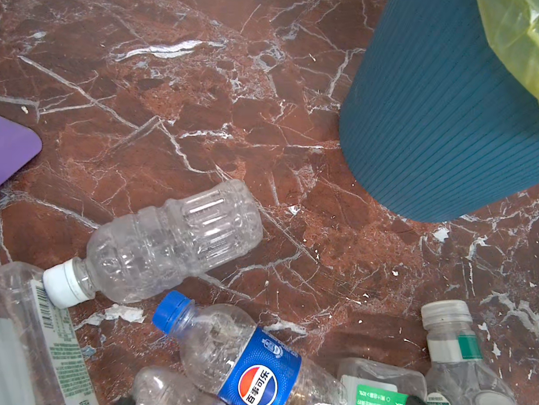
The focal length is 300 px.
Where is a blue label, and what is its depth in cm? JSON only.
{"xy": [256, 390], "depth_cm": 20.4}
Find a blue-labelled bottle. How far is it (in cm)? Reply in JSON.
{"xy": [238, 362], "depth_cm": 20.6}
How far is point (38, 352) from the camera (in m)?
0.184
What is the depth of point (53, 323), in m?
0.206
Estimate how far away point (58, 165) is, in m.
0.280
